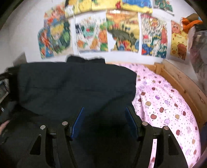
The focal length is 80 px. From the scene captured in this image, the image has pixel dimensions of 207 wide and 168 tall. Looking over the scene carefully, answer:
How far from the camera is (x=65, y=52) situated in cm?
65.3

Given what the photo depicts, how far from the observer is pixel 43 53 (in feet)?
2.232

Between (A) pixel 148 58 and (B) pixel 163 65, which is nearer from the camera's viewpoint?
(B) pixel 163 65

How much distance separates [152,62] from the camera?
1.921 feet

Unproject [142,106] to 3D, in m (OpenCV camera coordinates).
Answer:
(0.121, 0.060, 0.224)

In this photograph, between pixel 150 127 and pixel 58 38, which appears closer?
pixel 150 127

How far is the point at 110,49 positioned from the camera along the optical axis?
1.964 ft

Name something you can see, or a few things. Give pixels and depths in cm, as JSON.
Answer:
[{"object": "pink apple-print sheet", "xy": [165, 103], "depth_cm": 20.6}]

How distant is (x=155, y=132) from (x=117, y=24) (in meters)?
0.672

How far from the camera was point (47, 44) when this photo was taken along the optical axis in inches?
24.08

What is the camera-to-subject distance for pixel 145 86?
0.985 ft

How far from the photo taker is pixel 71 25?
0.500m

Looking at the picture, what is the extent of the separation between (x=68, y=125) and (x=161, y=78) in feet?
1.433

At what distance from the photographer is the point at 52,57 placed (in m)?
0.697

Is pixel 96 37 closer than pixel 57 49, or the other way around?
pixel 96 37

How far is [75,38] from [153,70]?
0.712 metres

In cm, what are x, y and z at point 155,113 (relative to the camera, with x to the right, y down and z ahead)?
(15.3, 7.8, 19.3)

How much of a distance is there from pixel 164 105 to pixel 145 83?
0.139m
